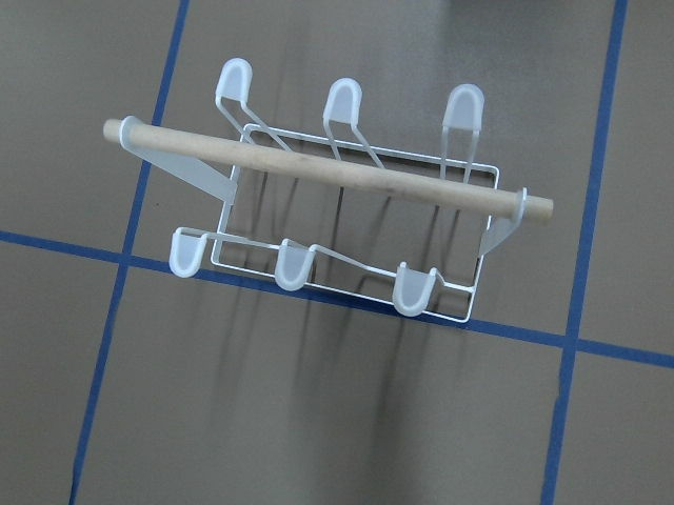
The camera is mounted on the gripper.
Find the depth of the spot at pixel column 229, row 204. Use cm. 44.2
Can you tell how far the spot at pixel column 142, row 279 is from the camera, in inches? 17.9
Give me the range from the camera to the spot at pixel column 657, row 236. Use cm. 38.9
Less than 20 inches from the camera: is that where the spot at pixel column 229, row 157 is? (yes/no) yes
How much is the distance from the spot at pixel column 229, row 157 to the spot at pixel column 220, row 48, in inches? 9.9
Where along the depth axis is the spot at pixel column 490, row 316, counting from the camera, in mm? 401
